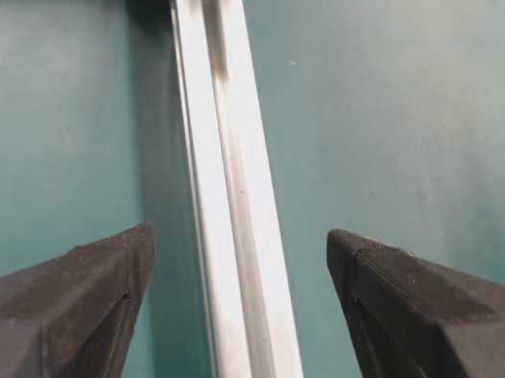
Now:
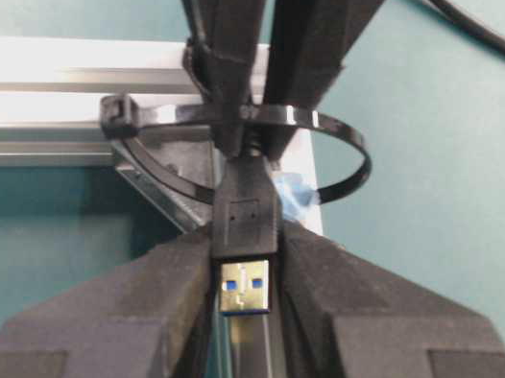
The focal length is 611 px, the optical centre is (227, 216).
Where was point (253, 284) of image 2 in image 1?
out of view
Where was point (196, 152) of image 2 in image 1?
out of view
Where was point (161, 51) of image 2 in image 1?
out of view
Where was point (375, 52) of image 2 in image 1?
out of view
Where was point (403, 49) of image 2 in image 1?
out of view
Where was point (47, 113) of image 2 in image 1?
out of view
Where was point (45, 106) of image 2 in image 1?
out of view
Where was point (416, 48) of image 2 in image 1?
out of view
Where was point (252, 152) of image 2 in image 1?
out of view
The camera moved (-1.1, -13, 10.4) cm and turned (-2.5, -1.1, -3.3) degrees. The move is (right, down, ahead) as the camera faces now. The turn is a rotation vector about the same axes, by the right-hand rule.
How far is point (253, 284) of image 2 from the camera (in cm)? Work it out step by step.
Match in image 1: out of view, so can't triangulate
Estimated depth ≈ 11.9 cm
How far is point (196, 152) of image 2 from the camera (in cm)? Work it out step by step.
Match in image 1: out of view, so can't triangulate
Estimated depth ≈ 17.9 cm
